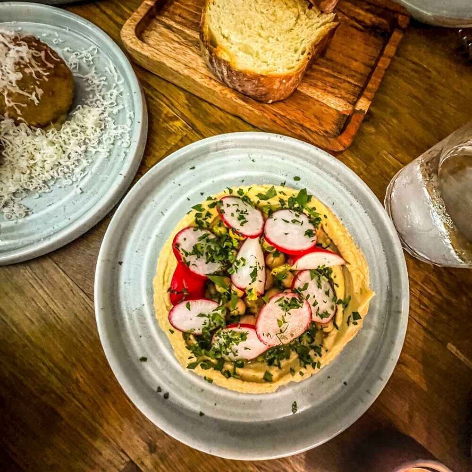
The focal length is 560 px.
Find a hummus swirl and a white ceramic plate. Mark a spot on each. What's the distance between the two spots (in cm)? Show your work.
Hummus swirl: pixel (324, 334), depth ≈ 38.9 cm
White ceramic plate: pixel (189, 390), depth ≈ 38.1 cm
Offset in the image plane ≈ 10.0 cm
Depth offset = 38.9 − 38.1 = 0.8 cm
Straight-line distance = √(offset in the image plane² + depth offset²) = √(10.0² + 0.8²) = 10.0 cm
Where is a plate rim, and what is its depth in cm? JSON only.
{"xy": [101, 301], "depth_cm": 38.2}
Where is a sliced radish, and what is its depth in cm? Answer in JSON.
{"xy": [250, 266], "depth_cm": 37.5}
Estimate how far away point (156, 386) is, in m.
0.381
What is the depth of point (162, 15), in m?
0.451
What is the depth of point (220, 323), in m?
0.372
